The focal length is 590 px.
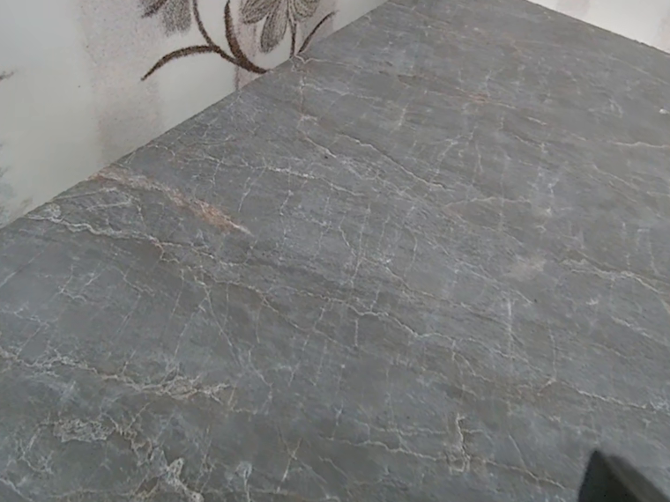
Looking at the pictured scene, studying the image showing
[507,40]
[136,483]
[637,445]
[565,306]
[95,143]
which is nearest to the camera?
[136,483]

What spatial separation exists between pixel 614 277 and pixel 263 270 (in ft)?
0.582

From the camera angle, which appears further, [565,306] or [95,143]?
[95,143]

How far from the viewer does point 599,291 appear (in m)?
0.309

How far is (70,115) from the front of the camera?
0.333 m

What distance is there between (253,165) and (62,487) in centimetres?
17.9

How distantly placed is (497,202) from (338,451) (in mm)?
169

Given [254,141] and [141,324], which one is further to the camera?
[254,141]

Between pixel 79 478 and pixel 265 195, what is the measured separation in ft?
0.512

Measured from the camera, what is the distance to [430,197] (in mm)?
338

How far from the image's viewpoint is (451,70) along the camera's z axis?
433 millimetres

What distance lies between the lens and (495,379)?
0.886 ft

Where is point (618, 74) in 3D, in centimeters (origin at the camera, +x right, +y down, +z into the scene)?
(21.5, -12.9, 45.6)

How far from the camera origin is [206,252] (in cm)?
29.2

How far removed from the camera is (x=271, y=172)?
13.21 inches

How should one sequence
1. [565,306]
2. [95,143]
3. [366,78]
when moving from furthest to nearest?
[366,78], [95,143], [565,306]

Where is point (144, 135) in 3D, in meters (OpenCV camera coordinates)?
(-0.132, -0.076, 0.391)

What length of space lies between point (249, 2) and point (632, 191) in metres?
0.280

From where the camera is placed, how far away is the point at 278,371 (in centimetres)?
25.7

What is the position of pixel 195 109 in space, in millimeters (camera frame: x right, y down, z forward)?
(-104, -99, 422)

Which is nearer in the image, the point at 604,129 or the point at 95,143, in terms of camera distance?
the point at 95,143

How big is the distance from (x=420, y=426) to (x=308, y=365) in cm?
4.9

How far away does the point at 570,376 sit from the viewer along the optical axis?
0.276m
